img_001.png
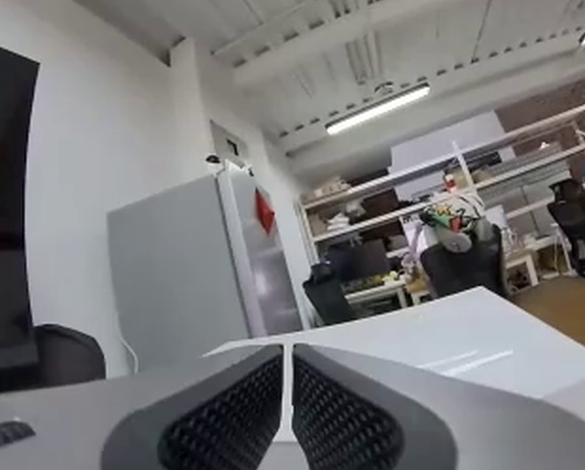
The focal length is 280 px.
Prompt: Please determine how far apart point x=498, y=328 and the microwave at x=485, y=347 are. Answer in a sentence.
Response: It's about 4.2 centimeters.

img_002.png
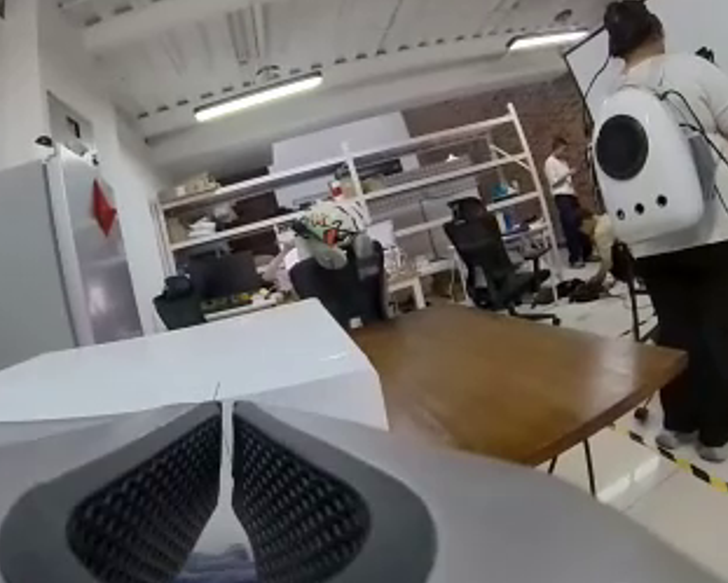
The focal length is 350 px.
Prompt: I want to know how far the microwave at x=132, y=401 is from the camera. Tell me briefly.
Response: 19.9 centimeters from the camera.

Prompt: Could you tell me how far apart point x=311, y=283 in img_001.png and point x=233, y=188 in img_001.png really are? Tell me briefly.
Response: Somewhere around 176.7 centimeters.

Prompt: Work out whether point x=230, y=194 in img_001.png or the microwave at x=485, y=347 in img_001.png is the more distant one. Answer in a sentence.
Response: I'd go with point x=230, y=194 in img_001.png.

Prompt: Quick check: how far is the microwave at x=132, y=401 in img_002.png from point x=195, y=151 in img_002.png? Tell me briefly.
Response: roughly 384.6 centimeters

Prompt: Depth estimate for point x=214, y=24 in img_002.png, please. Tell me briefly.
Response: Somewhere near 199.6 centimeters.

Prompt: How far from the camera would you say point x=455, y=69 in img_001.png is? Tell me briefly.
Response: 300.3 centimeters, roughly.

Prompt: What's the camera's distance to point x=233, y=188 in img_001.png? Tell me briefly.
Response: Roughly 89.8 centimeters.

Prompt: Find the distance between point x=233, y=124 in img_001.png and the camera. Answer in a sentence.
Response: It's roughly 200.2 centimeters from the lens.

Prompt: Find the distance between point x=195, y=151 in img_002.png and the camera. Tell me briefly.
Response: Approximately 330.2 centimeters.

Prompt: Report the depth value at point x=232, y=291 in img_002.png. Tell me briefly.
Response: Depth: 310.5 centimeters.

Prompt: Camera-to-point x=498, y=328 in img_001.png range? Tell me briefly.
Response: Estimated at 23.2 centimeters.

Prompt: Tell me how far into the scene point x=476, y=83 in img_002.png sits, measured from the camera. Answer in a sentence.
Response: It's 408.8 centimeters away.

